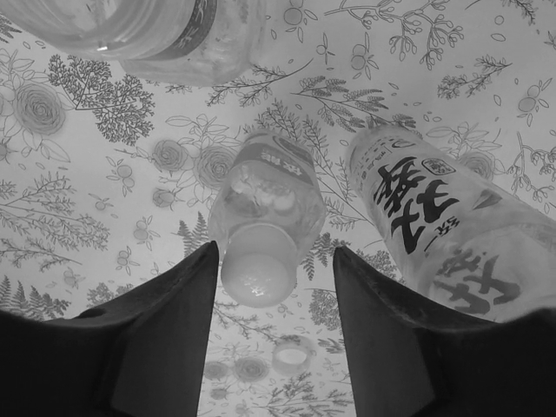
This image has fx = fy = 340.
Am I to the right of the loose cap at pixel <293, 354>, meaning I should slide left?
No
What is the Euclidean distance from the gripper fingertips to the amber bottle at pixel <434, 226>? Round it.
Looks like 7 cm.
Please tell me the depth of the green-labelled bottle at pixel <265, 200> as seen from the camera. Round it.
Maybe 16 cm.
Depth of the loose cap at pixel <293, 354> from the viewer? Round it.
38 cm or so.
